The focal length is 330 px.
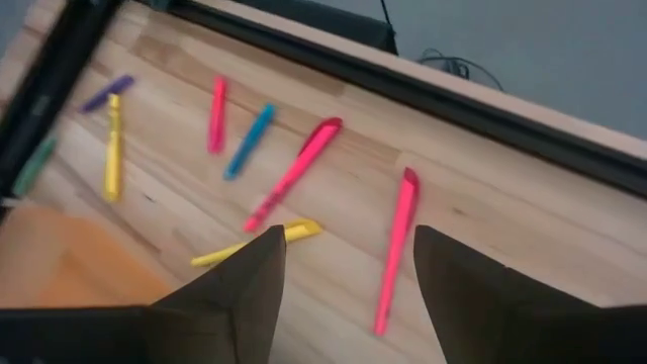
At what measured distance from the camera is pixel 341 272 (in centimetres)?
28.2

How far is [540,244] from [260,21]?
33.2cm

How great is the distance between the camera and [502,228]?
25.0cm

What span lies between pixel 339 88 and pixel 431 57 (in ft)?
3.219

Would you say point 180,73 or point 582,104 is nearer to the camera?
point 180,73

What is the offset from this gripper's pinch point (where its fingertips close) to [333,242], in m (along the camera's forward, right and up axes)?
(0.180, 0.001, -0.032)

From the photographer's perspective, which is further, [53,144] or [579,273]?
[53,144]

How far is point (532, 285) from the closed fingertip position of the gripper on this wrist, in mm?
54

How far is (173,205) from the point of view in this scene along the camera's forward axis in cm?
35.1

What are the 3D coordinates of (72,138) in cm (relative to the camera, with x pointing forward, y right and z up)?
(42.1, -32.3, 6.1)

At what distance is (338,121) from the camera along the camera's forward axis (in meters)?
0.307

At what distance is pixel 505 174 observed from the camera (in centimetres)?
25.5

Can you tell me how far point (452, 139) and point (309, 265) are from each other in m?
0.164

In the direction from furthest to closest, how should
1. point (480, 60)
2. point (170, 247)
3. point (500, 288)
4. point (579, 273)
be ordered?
point (480, 60) → point (170, 247) → point (579, 273) → point (500, 288)

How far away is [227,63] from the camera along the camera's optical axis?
14.27 inches

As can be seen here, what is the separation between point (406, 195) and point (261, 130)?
0.157 meters

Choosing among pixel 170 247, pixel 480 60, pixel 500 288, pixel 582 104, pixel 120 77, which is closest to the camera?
pixel 500 288

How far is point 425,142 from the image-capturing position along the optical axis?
0.918 feet

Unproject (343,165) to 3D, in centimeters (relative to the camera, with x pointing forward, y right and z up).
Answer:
(30.0, 2.1, 1.8)

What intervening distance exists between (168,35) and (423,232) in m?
0.420

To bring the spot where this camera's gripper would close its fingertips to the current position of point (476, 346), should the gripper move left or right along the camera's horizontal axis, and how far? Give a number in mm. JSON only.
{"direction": "right", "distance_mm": 24}

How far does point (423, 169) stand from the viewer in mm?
276

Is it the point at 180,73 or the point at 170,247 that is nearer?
the point at 170,247

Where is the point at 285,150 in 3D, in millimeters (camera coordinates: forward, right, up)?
(321, -34, 34)

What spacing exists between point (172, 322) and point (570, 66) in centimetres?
130.6

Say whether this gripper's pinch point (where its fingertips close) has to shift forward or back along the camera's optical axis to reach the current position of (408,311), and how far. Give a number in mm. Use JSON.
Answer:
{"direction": "forward", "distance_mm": 150}

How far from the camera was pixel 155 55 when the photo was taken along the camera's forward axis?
1.316ft
